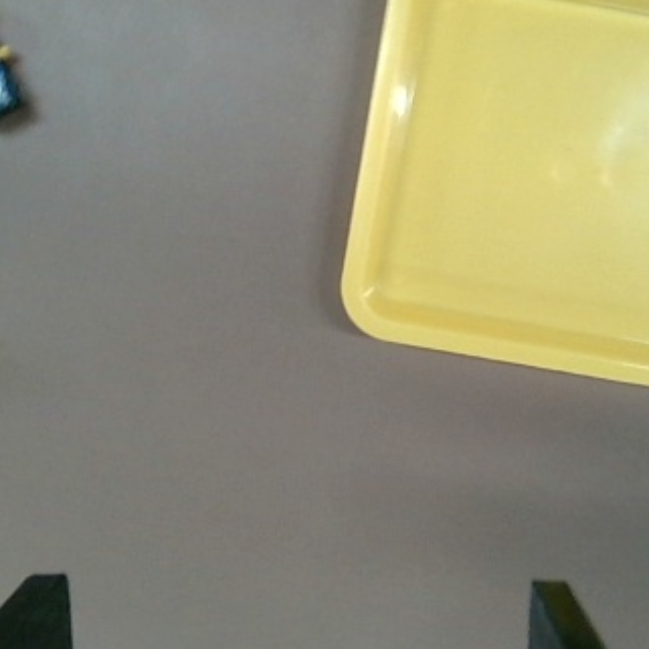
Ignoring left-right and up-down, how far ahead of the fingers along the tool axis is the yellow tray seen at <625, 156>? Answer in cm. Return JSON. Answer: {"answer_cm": 38.2}
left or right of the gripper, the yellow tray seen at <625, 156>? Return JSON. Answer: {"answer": "right"}
